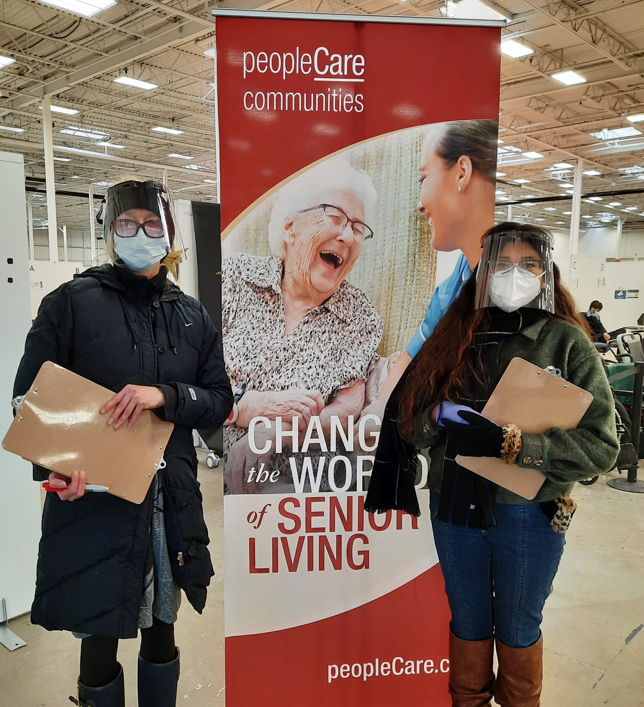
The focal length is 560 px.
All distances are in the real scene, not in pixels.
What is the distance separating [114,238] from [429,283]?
950 mm

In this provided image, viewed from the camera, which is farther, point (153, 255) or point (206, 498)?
point (206, 498)

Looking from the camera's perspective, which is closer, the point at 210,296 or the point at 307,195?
the point at 307,195

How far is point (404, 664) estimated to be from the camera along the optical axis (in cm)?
189

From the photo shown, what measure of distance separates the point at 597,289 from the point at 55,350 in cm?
1125

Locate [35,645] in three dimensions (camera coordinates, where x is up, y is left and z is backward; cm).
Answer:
(-127, 124, -241)

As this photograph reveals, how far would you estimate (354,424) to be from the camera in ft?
5.92

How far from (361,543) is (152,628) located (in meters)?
0.69

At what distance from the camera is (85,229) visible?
84.6ft

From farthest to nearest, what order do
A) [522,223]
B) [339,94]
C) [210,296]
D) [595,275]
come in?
[595,275], [210,296], [339,94], [522,223]

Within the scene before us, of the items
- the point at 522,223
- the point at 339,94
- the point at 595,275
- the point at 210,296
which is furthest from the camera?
the point at 595,275

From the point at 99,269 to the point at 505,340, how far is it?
1060 mm

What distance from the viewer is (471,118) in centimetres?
172

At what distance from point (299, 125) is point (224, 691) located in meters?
2.04

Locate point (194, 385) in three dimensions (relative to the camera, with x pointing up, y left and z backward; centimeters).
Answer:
(-9, 36, -157)

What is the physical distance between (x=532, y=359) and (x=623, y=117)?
1173 centimetres

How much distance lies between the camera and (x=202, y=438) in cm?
514

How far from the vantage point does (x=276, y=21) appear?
1.63m

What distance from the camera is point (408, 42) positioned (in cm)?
168

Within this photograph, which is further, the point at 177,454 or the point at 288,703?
the point at 288,703

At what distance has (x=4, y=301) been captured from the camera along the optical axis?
2.47 m

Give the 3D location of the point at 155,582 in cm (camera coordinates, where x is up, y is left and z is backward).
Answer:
(-62, 45, -150)

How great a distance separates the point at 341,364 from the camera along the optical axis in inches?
70.2
